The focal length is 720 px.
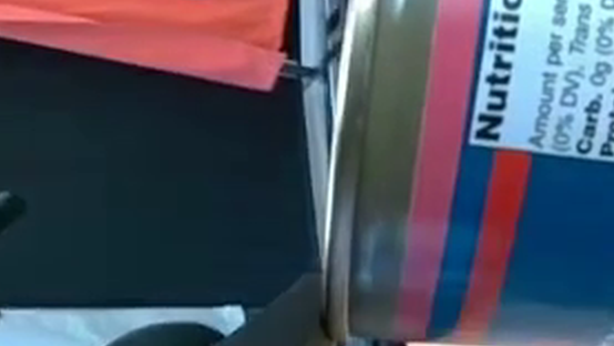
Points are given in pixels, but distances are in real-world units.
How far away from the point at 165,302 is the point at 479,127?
2.121 meters

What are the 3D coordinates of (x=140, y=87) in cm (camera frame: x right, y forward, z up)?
(-48.1, 225.9, 25.3)

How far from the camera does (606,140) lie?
73 mm

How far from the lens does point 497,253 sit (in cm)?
8.1

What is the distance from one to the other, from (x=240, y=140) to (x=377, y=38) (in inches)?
88.53

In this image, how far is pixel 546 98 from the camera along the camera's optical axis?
73 mm

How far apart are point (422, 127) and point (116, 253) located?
6.976 ft

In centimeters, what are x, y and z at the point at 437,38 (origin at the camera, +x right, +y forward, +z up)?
(1.4, 7.4, 1.4)

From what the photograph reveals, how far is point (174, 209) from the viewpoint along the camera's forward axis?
220.1 cm

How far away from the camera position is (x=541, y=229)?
0.257ft

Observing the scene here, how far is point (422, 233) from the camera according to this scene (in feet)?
0.267

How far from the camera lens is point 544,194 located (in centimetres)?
7.6

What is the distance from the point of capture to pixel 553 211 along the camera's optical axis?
77 millimetres

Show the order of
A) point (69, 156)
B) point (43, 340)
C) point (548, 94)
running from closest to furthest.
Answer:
1. point (548, 94)
2. point (43, 340)
3. point (69, 156)

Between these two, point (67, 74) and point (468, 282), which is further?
point (67, 74)

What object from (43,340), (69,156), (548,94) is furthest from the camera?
(69,156)

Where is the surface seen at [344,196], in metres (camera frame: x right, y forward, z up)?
(0.005, 0.081, -0.003)

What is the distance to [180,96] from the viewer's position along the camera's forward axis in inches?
90.13

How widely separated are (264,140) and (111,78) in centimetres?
48.1

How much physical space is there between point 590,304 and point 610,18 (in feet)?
0.112

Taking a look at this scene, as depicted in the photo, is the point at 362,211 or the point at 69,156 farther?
the point at 69,156

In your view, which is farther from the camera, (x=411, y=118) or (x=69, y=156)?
(x=69, y=156)
